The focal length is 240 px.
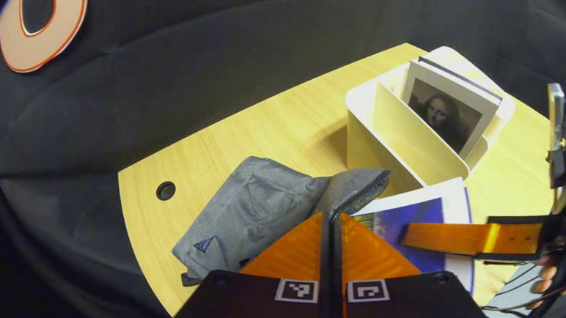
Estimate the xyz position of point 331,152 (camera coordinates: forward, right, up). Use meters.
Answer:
(0.512, 0.108, 0.016)

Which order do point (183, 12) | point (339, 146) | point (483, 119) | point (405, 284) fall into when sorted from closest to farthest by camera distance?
point (405, 284), point (483, 119), point (183, 12), point (339, 146)

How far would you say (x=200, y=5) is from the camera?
1.038ft

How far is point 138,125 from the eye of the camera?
0.48 metres

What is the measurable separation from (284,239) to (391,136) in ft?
1.26

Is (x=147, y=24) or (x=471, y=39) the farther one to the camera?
(x=471, y=39)

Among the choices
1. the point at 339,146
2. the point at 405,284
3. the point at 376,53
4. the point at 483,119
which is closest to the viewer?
the point at 405,284

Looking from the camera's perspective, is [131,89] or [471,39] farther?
[471,39]

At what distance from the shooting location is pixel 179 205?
0.48m

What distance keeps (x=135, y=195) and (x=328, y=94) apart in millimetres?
608

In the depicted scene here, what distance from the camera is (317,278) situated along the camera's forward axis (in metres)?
0.09

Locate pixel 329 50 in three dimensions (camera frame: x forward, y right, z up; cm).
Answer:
(58.2, 12.3, 34.3)

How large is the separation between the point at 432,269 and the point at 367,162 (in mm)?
278

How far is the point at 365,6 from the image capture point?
0.49 m

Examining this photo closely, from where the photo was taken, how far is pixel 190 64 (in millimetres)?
422

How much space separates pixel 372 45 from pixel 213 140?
604 mm

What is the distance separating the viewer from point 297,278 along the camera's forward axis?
0.286ft

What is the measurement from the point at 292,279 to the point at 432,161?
1.261 feet

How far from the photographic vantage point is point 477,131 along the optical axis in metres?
0.28

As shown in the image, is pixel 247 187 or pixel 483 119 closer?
pixel 483 119

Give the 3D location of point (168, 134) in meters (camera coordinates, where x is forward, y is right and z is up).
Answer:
(0.552, -0.298, 0.058)

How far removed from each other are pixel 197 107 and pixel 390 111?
1.424 feet

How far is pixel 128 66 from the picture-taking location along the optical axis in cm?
34.9
